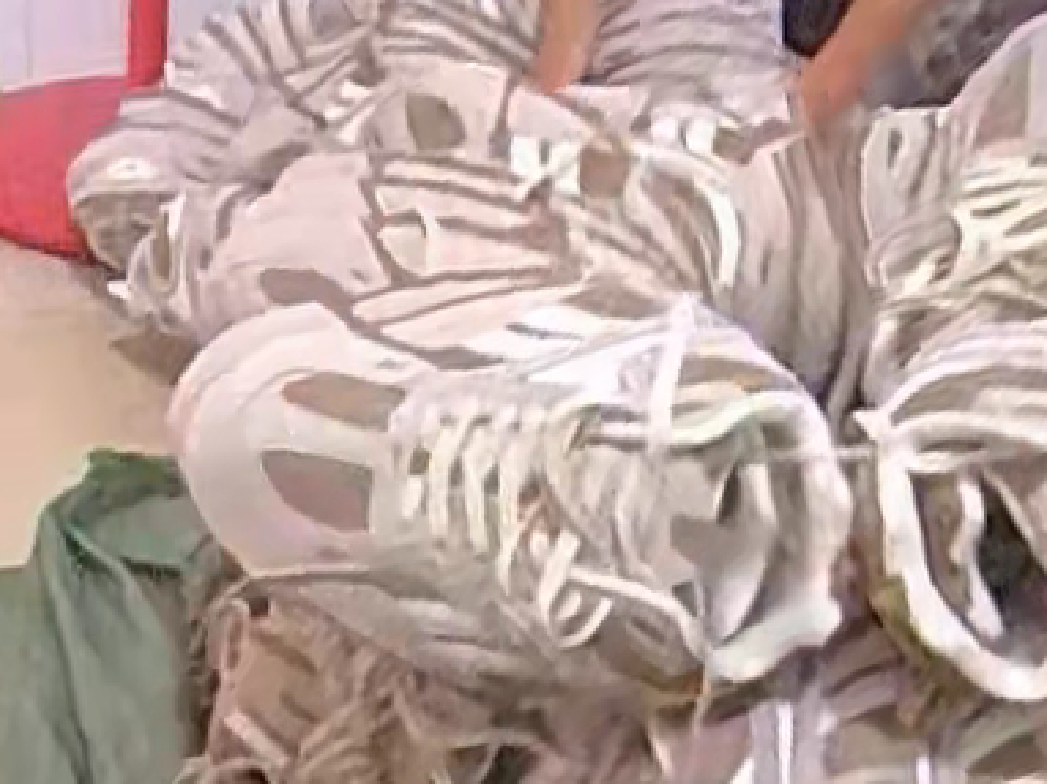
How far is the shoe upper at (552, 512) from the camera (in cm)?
74.5
